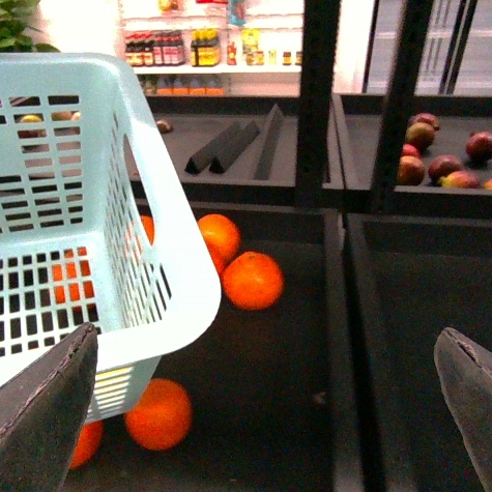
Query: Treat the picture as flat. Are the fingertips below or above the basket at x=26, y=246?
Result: below
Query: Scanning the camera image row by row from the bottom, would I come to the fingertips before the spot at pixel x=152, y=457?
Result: no
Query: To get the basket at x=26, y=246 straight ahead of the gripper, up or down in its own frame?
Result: down
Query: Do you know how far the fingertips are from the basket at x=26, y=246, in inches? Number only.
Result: 15.8
